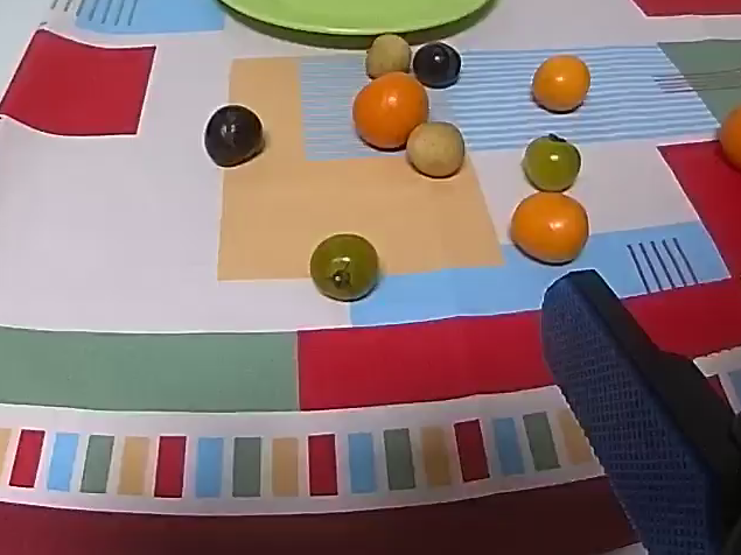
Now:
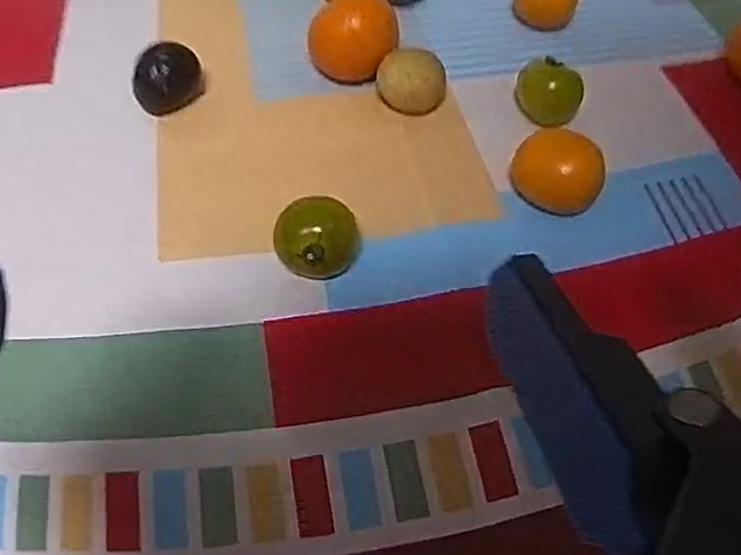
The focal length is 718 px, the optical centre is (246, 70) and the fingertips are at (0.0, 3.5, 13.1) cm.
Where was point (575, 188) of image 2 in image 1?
[562, 241]
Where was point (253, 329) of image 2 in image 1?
[289, 336]
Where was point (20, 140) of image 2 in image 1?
[106, 178]
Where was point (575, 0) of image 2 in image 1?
[587, 87]
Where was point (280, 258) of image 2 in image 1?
[315, 282]
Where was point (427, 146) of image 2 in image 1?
[445, 203]
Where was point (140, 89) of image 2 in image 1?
[211, 143]
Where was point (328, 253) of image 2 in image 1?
[353, 279]
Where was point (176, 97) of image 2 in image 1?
[241, 152]
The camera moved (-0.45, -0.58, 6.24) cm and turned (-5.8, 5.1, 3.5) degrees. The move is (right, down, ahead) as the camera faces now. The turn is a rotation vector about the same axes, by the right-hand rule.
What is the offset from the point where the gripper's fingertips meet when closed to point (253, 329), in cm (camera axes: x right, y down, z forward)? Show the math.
Match in image 1: (289, 336)
Lens distortion: small
Corrected for the turn = (289, 336) rotated by (5.8, -5.1, -3.5) degrees = (238, 255)
Shift in y = 255 - 329 = -74 px
Pixels from centre = 255 - 70 = 185 px
Depth = (focal length * move down - pixels from centre * move ahead) / shift = (718 * (-0.58) - 185 * 6.24) / (-74) = (-416.44 - 1154.4) / (-74) = -1570.84 / (-74) = 21.2 cm
Right of the camera ≈ 0.2 cm
Down from the camera ≈ 8.0 cm
Offset = (right, down, depth) - fingertips = (0.2, 8.0, 21.2) - (0.0, 3.5, 13.1) = (0.2, 4.5, 8.1) cm
If I closed now, would that point be between the fingertips? no
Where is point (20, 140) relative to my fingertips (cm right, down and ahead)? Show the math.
Match in image 1: (106, 178)
Lens distortion: too large to triangulate
Depth ≈ 29.2 cm
Right of the camera ≈ -9.5 cm
Down from the camera ≈ 3.0 cm
Offset = (right, down, depth) - fingertips = (-9.5, 3.0, 29.2) - (0.0, 3.5, 13.1) = (-9.5, -0.5, 16.1) cm
If I closed now, would that point be between the fingertips? no
